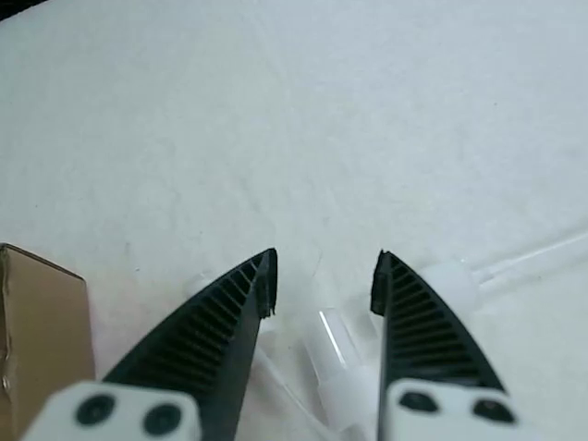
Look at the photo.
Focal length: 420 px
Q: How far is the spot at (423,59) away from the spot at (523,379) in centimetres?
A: 17.8 cm
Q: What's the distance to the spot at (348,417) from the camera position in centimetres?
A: 16.0 cm
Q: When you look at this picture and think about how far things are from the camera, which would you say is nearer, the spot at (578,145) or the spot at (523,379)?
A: the spot at (523,379)
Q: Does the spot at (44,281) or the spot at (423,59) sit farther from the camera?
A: the spot at (423,59)
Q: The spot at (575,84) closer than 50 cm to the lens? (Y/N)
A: Y
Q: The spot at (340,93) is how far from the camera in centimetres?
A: 24.5 cm
